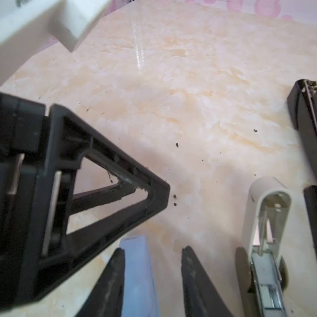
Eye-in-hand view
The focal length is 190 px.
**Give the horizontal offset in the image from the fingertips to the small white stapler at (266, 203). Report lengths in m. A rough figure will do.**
right: 0.08 meters

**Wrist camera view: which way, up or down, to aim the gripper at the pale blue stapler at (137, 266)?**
down

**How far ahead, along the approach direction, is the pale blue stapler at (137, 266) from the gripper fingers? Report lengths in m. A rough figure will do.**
~0.02 meters

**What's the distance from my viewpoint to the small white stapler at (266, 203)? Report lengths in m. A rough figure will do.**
~0.12 meters

